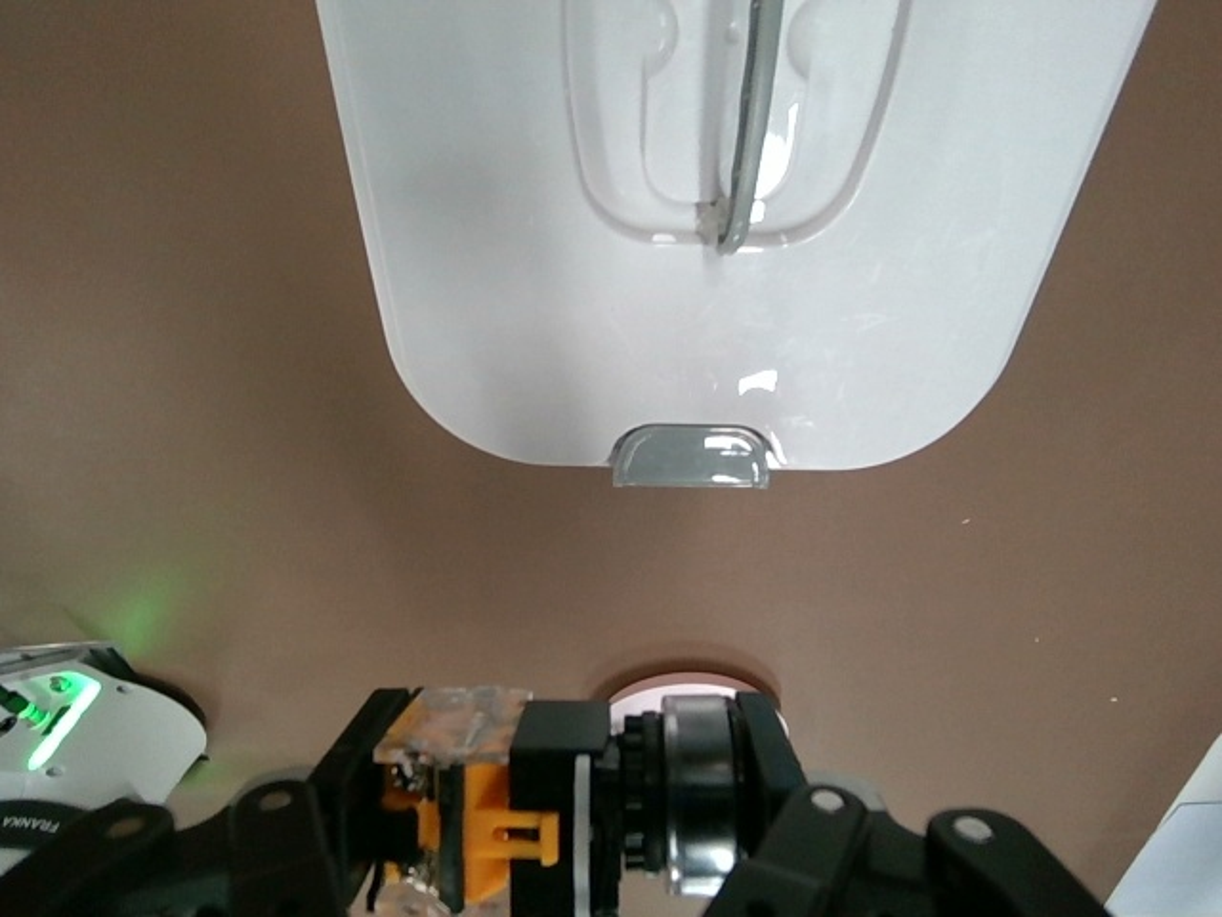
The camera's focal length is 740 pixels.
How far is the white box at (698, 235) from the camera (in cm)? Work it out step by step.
Real size ≈ 23.3 cm
Edges: (363, 235), (1060, 235)
Apparent size = 1060 - 363 = 697 px
Depth = focal length × real size / apparent size = 740 × 23.3 / 697 = 24.7 cm
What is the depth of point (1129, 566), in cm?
55.4
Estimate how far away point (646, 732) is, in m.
0.134
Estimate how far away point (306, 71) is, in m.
0.352
